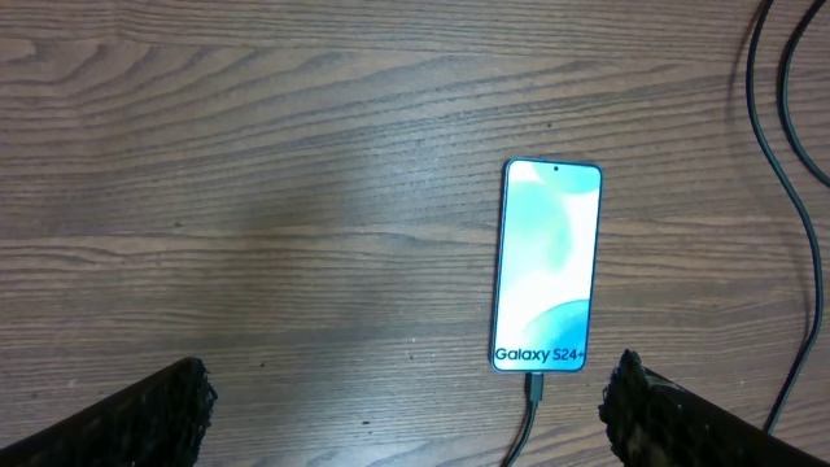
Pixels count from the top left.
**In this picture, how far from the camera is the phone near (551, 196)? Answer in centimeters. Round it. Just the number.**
31

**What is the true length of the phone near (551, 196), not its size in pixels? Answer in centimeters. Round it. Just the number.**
16

